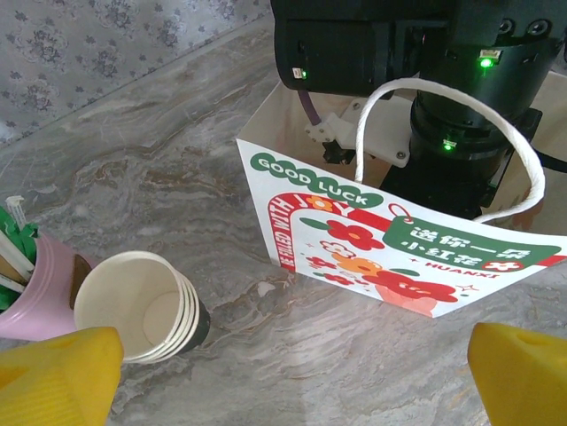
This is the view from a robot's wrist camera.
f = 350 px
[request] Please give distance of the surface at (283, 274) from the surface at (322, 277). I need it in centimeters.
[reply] 5.1
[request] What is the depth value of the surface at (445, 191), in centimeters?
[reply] 22.7
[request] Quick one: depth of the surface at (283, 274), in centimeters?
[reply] 44.7
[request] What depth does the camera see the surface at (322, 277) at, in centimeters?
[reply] 43.0
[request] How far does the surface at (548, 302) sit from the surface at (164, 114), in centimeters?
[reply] 60.1
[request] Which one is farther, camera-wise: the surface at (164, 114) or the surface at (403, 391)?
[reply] surface at (164, 114)
